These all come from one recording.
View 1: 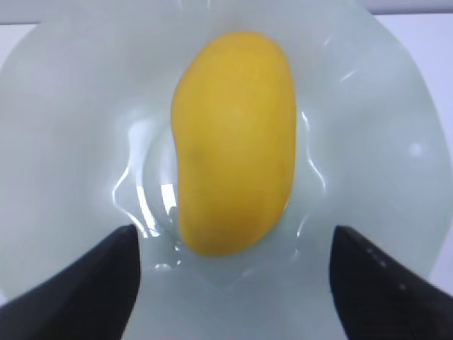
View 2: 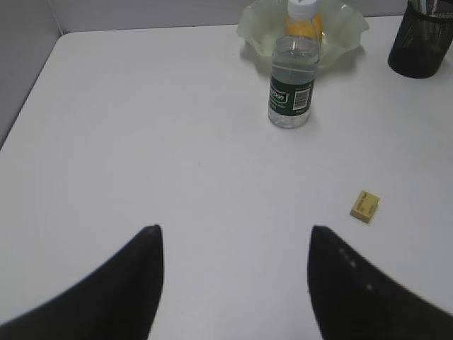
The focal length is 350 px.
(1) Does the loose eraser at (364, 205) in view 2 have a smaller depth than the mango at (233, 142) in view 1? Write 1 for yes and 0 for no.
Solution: 0
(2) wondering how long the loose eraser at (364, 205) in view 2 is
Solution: 0.034 m
